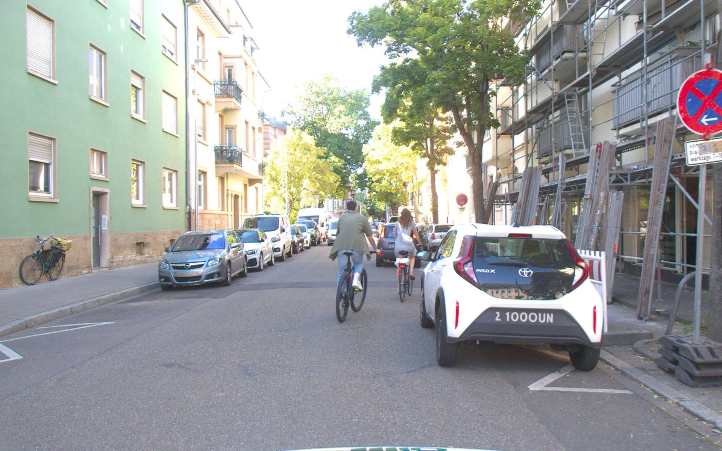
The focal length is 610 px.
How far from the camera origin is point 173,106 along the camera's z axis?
2586cm

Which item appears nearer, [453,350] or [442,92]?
[453,350]

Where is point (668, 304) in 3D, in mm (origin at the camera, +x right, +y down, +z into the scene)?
(5129, 1342, 10330)

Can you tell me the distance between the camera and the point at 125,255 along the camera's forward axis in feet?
66.9

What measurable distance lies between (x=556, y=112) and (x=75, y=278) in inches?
646

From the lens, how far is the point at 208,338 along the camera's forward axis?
27.6ft

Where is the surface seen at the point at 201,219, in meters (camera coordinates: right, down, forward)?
(-8.01, -0.09, 29.45)

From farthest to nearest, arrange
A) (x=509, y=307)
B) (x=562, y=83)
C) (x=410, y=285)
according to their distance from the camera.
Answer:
(x=562, y=83) → (x=410, y=285) → (x=509, y=307)

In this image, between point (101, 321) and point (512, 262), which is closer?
point (512, 262)

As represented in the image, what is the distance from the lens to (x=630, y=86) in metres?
13.8

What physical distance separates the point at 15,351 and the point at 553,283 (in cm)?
693

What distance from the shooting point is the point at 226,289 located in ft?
49.2

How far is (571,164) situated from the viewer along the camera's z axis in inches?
709

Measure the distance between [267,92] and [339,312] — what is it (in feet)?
130

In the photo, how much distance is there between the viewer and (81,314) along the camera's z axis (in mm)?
11806

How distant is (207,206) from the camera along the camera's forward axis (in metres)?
30.8

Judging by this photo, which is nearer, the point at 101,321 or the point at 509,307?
the point at 509,307

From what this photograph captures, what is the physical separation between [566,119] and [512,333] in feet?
44.8

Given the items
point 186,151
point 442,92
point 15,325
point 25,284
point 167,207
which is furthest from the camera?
point 186,151

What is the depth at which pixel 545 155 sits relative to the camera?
70.1 feet

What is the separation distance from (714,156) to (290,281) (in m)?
12.2

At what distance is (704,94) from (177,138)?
23327mm

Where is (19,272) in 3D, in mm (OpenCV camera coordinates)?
(-8145, 1135, 14246)
